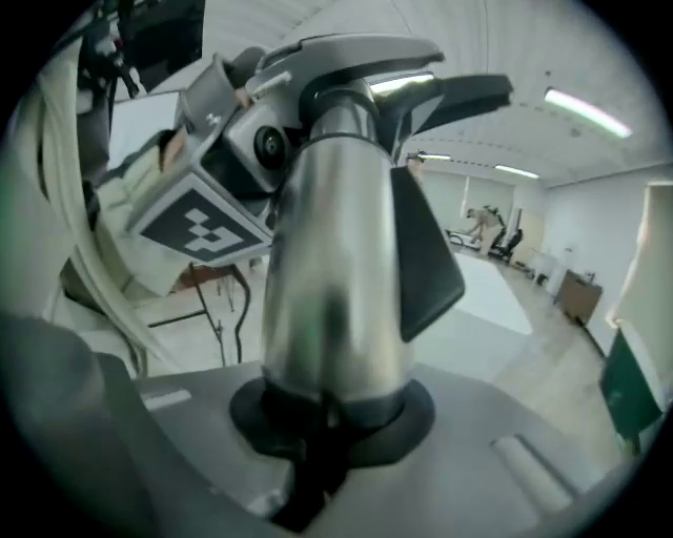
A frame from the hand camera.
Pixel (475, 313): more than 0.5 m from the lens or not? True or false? True.
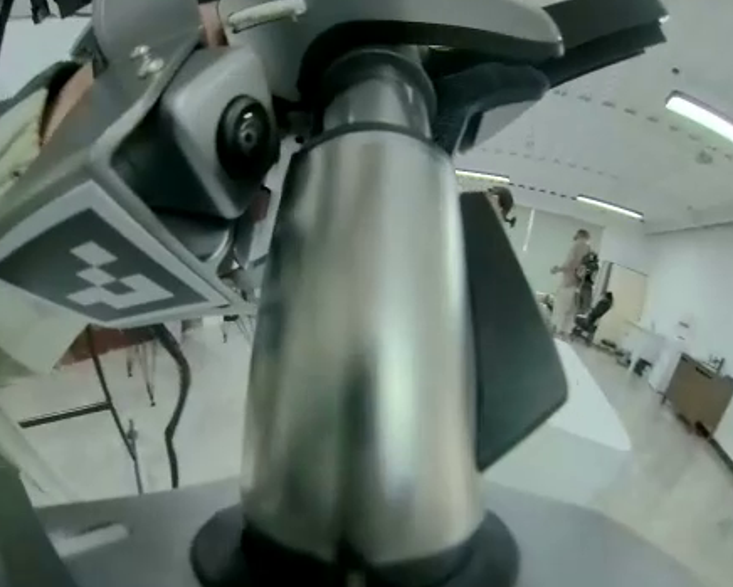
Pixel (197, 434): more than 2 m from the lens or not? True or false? False.
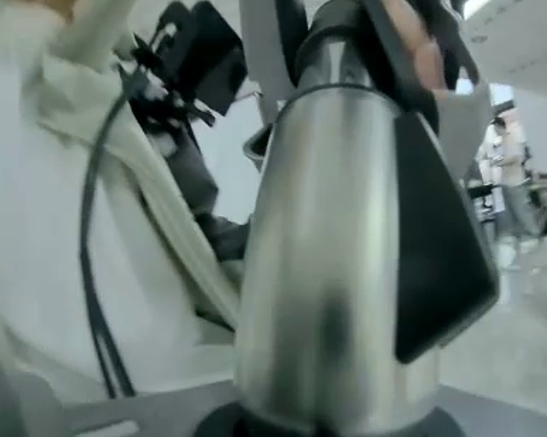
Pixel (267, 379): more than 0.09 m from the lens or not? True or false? False.
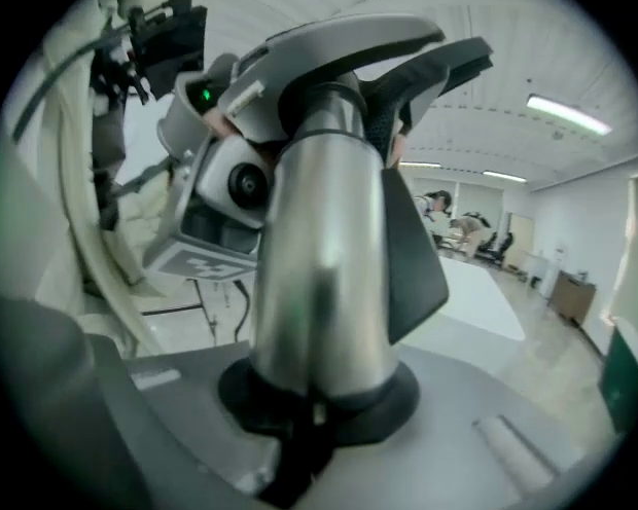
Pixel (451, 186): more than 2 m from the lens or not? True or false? True.
